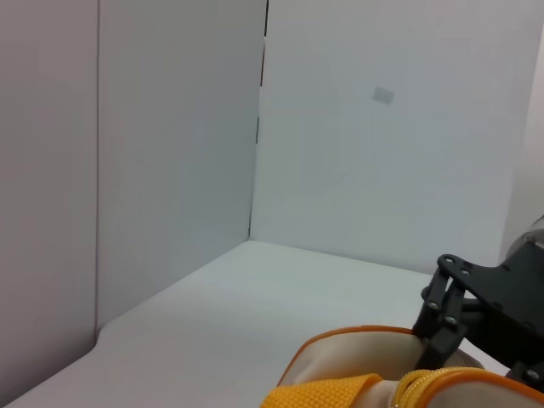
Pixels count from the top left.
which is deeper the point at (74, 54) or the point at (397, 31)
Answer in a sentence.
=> Of the point at (74, 54) and the point at (397, 31), the more distant from the viewpoint is the point at (397, 31).
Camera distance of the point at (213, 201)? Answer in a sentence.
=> The point at (213, 201) has a depth from the camera of 75.0cm.
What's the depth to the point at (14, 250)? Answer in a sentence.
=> In camera coordinates, the point at (14, 250) has a depth of 41.6cm.
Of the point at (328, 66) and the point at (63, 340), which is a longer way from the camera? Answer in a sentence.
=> Seen from the camera, of the point at (328, 66) and the point at (63, 340) the further one is the point at (328, 66).
